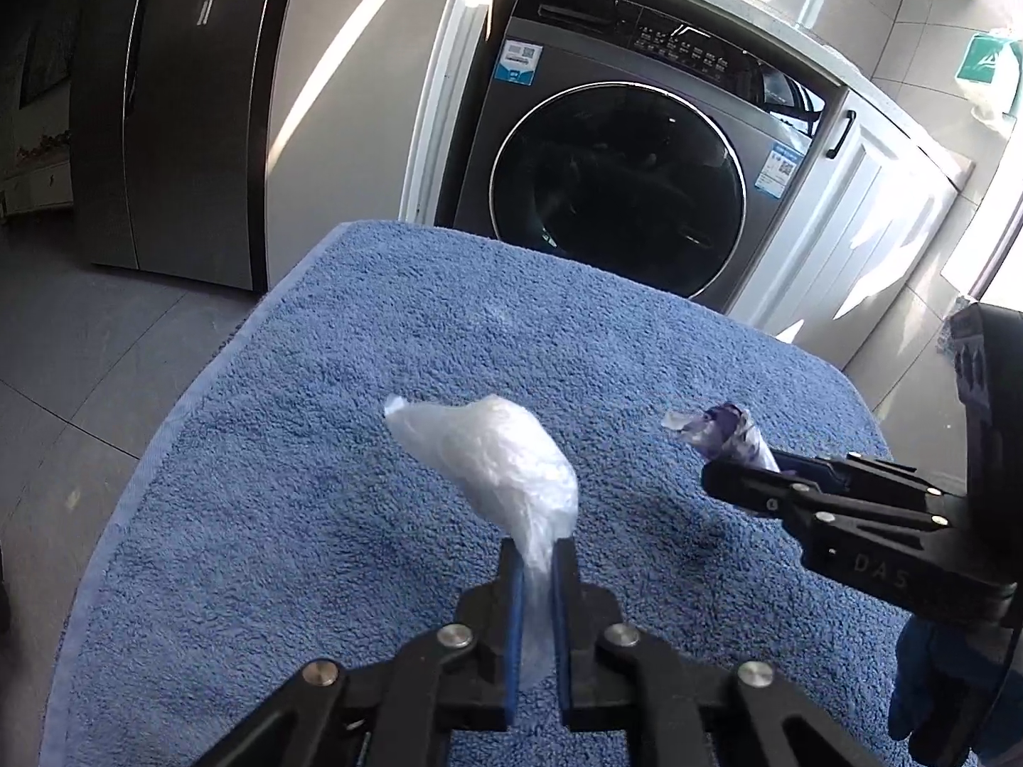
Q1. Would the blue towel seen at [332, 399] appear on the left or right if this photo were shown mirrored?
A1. right

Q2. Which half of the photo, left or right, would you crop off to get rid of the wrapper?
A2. right

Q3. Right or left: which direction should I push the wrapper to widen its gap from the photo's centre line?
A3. right

